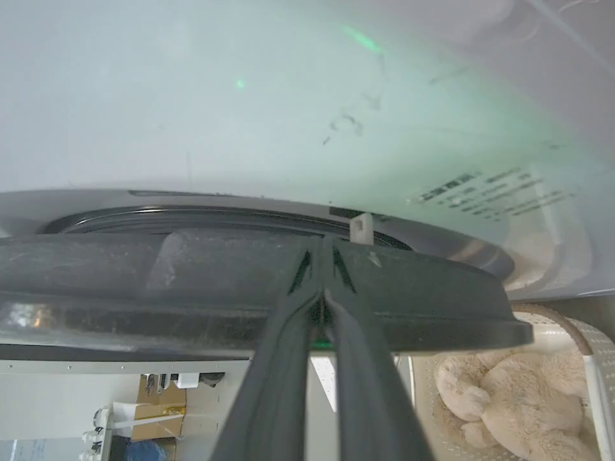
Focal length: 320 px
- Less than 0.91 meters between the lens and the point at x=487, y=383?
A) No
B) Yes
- B
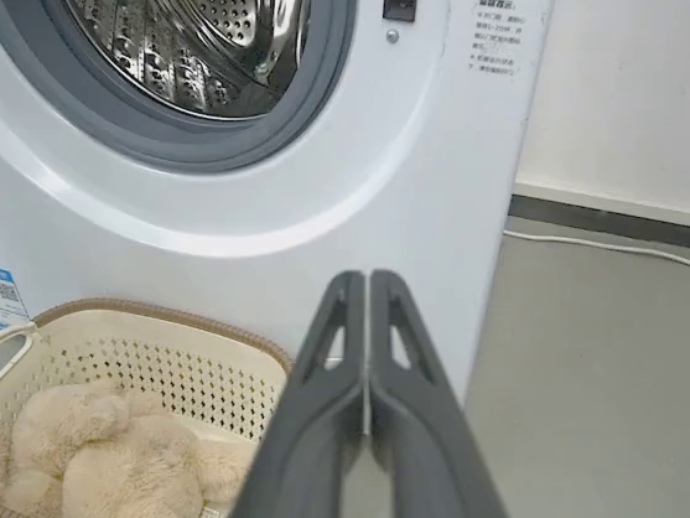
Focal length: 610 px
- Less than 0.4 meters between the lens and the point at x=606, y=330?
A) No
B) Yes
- A
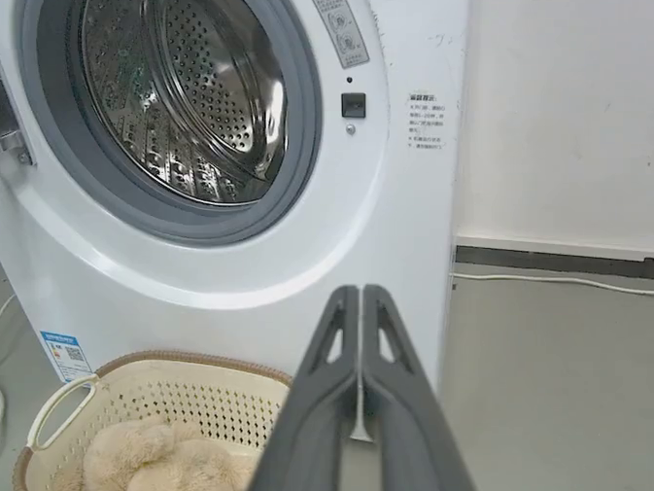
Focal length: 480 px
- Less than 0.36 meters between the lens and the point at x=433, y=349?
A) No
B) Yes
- A
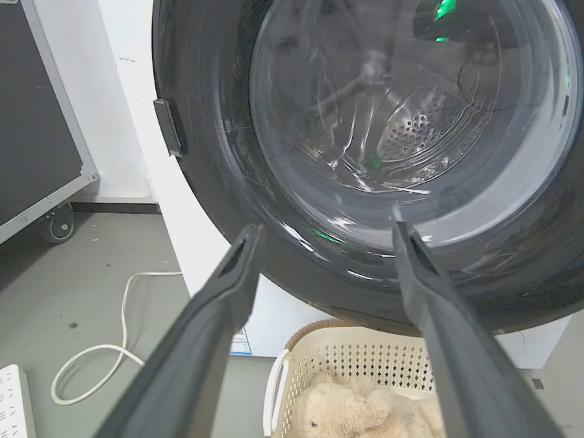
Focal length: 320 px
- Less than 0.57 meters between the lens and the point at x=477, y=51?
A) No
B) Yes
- B
